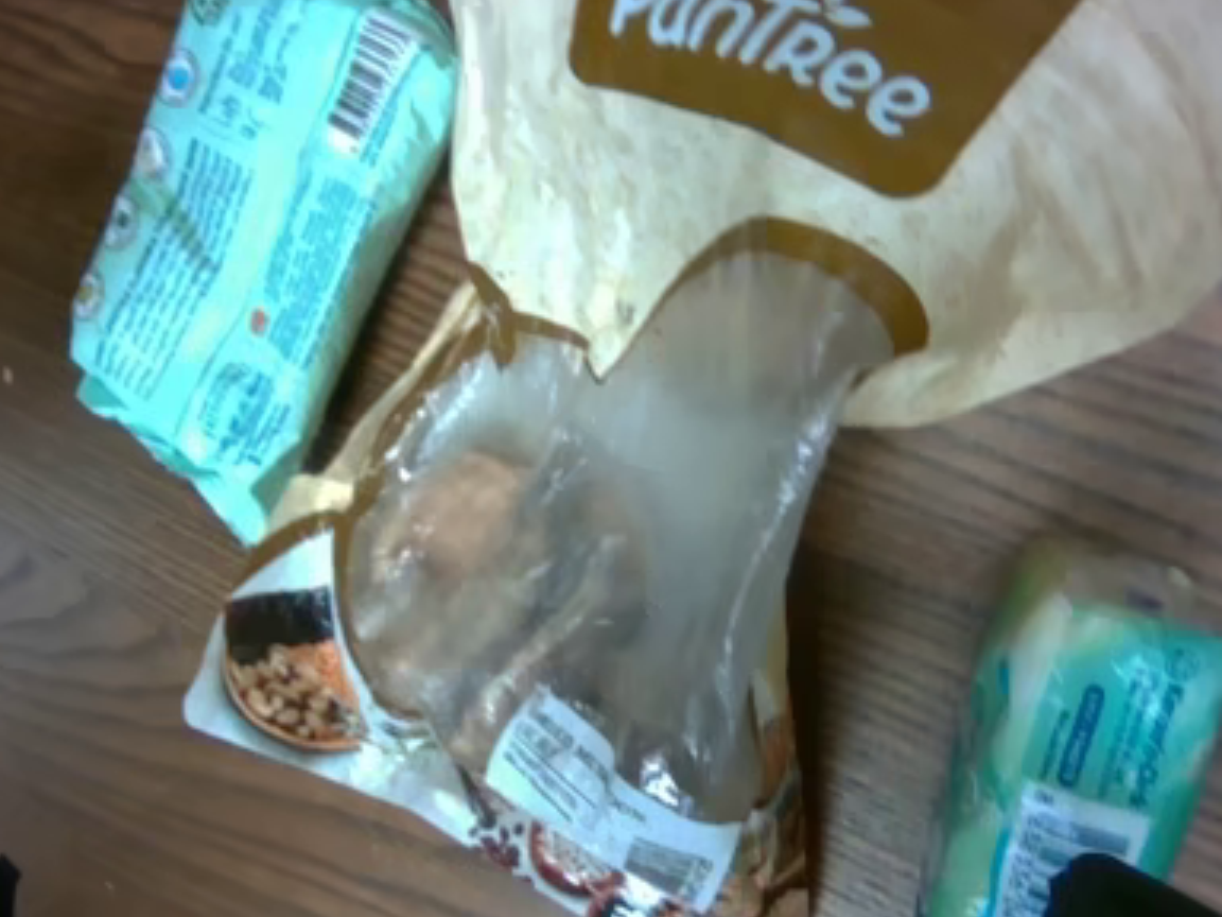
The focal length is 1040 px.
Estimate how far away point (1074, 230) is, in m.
0.141
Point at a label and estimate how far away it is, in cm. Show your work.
Pixel: (857, 55)
Edges: (580, 76), (1016, 76)
Apparent size = 1016 - 580 = 436 px
Real size: about 6.5 cm
Depth = focal length * real size / apparent size = 1040 * 6.5 / 436 = 15.5 cm
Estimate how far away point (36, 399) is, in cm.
31.1
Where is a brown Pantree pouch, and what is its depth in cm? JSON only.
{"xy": [857, 183], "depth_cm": 13.6}
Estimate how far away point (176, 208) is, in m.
0.239
